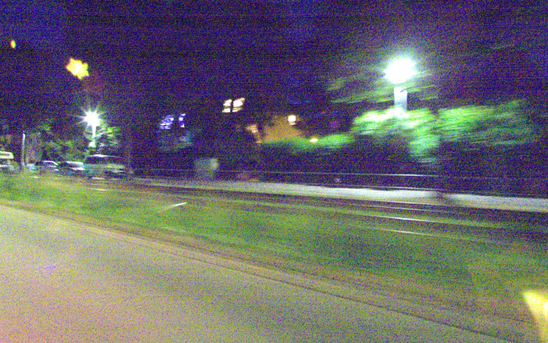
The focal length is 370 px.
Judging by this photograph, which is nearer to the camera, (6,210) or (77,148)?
(6,210)

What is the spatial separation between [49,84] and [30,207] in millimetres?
35037

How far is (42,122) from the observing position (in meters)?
34.9

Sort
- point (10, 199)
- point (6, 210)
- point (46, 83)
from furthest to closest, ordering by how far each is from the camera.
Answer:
point (46, 83), point (10, 199), point (6, 210)

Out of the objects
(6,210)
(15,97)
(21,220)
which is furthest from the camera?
(15,97)

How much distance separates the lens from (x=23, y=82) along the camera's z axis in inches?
1391

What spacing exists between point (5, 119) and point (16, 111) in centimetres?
175

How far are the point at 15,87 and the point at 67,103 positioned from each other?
7238 mm

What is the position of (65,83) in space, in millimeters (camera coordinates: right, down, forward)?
(-28903, -10836, 43365)

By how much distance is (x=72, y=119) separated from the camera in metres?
44.1

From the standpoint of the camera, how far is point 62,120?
142 feet

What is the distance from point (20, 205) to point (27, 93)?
1159 inches

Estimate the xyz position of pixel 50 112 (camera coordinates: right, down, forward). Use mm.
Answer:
(-29798, -7001, 42020)

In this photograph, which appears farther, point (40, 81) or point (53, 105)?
point (53, 105)

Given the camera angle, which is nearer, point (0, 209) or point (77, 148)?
point (0, 209)

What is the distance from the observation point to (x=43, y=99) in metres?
35.8

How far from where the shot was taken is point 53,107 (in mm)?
43256

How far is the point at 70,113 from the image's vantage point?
44.1 metres

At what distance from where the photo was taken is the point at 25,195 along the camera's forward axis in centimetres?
1108

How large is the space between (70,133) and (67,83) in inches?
246

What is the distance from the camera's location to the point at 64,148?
138 feet

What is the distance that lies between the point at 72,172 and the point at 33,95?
11063 millimetres

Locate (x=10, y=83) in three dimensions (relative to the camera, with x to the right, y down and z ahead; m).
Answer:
(-28.05, -8.49, 33.22)
